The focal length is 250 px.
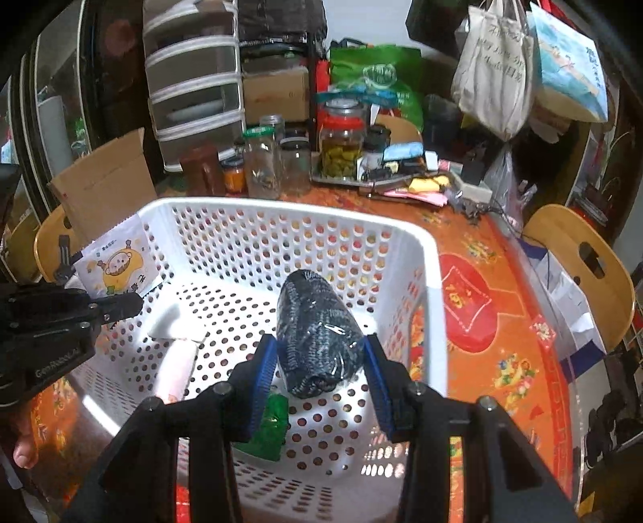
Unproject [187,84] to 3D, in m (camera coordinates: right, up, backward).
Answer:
(-0.278, 0.406, -0.350)

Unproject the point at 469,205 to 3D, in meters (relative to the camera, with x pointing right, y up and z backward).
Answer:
(0.324, 0.152, -0.445)

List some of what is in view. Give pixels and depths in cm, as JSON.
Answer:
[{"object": "orange-red patterned tablecloth", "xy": [482, 257], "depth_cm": 35.5}, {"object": "pale pink roll", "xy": [176, 369], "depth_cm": 19.5}]

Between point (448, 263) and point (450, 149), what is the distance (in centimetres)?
79.7

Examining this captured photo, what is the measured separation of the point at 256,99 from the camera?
0.736 meters

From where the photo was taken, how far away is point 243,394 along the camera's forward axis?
75 mm

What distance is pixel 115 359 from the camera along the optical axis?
7.83 inches

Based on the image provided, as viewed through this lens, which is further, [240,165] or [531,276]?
[240,165]

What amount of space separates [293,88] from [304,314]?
914 millimetres

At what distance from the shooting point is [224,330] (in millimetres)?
252

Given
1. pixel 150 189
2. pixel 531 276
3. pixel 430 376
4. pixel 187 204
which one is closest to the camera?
pixel 430 376

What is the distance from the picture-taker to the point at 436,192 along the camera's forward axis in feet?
1.516

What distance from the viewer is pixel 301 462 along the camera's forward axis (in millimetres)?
161

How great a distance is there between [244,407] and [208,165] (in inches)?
18.77

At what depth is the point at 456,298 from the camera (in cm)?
29.5

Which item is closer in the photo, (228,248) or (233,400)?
(233,400)

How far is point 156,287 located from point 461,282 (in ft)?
1.365

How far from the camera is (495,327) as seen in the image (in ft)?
0.848
